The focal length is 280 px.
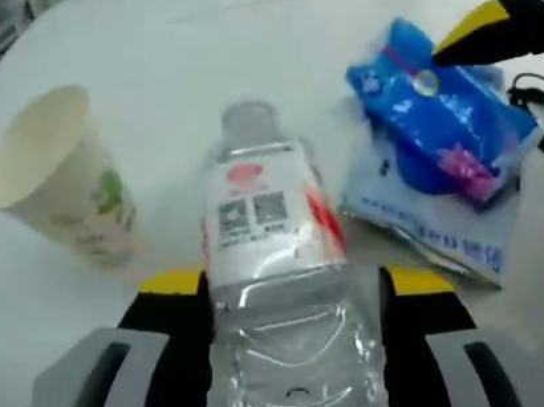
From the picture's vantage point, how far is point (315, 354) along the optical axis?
7.8cm

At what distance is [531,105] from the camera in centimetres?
19.4

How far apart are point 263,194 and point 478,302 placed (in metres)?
0.131

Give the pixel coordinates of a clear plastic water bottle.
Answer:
(280, 285)

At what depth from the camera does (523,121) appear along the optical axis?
0.116 meters

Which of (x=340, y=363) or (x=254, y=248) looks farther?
(x=254, y=248)

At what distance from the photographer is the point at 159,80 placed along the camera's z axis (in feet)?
0.761

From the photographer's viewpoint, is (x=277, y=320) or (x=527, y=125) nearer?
(x=277, y=320)

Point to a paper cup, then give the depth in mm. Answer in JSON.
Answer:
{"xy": [59, 176], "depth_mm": 85}

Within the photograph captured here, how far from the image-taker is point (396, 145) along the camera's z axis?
16.3cm

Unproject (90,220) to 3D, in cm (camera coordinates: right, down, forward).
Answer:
(-8.4, 1.2, 11.2)

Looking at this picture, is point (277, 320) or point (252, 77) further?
point (252, 77)

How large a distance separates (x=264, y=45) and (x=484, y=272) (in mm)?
271

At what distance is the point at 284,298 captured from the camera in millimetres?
87

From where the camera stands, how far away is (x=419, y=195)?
0.149 metres

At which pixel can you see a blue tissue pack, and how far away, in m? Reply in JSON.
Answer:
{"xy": [445, 125], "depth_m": 0.142}

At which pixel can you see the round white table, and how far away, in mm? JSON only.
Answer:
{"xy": [190, 51], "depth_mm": 257}

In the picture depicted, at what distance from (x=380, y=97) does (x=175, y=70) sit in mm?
190

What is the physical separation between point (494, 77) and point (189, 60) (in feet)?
0.988

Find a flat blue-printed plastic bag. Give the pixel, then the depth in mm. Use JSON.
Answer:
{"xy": [442, 224], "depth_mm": 134}

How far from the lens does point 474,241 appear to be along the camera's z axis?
124 mm

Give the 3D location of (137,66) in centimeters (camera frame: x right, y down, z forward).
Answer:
(-14.8, -13.7, 25.0)
